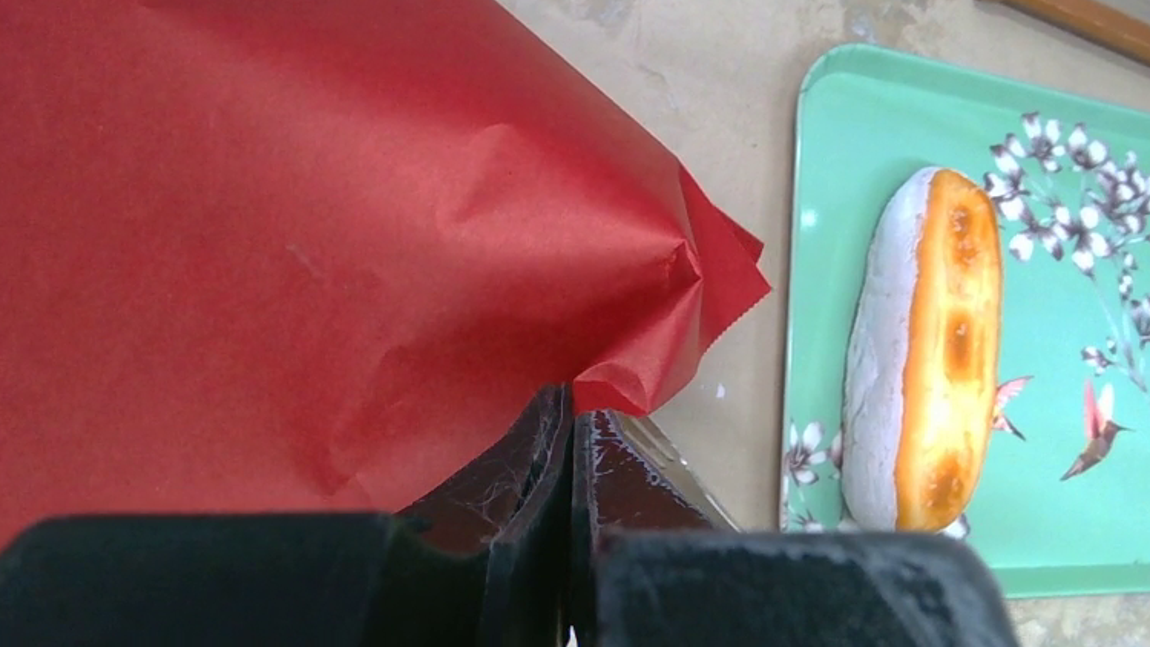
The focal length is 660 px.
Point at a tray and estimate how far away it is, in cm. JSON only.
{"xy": [1129, 526], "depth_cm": 42.1}
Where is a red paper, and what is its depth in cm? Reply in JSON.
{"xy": [272, 97], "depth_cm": 20.5}
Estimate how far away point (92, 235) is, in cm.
23.3
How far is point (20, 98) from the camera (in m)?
0.23
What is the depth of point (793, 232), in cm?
35.5
